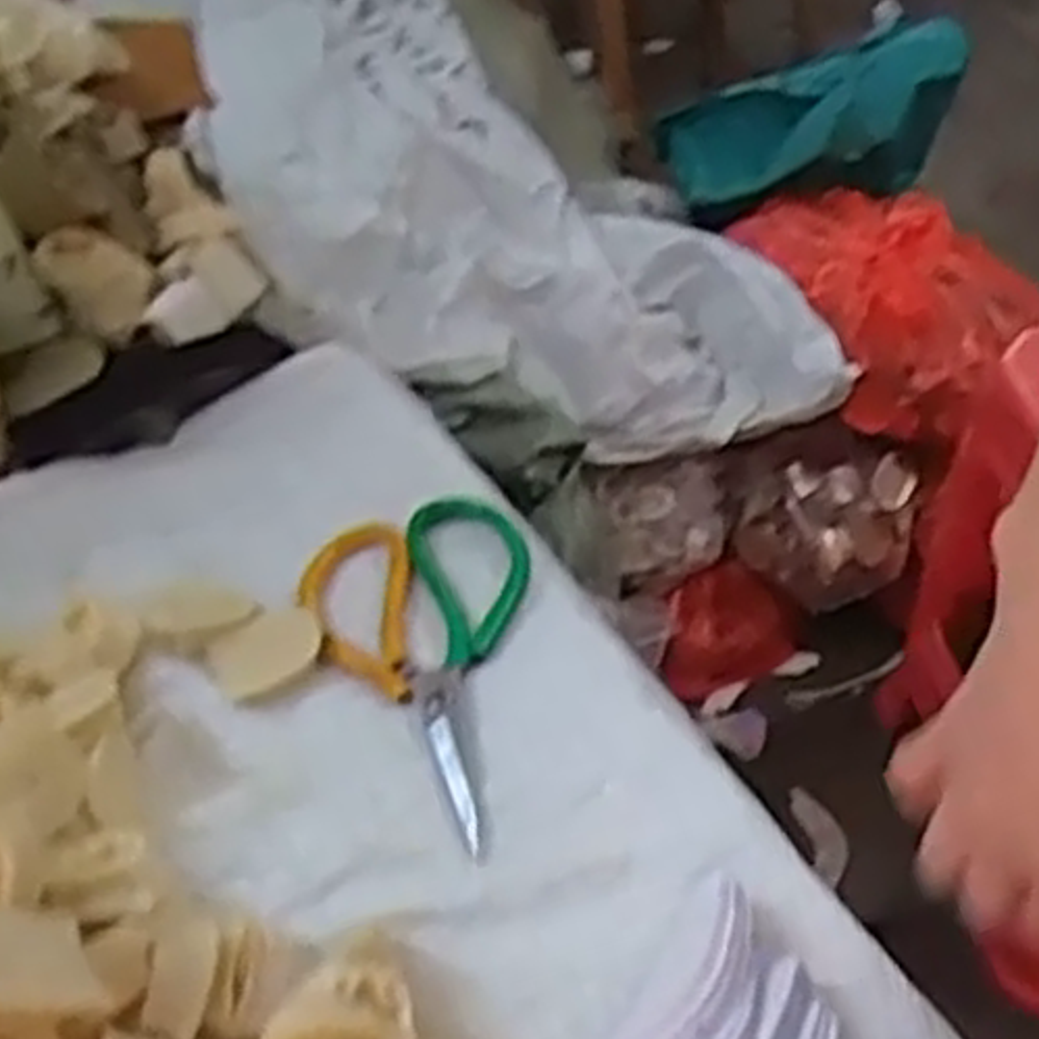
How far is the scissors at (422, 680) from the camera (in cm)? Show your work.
Edge pixels: (514, 518), (460, 842)
Physical span parallel to the image plane ≈ 14.2 cm
Span in the image = √((514 - 460)² + (842 - 518)²) = 328 px
Focal length ≈ 1470 px
Depth = focal length × physical span / span in the image = 1470 × 14.2 / 328 = 63.6 cm
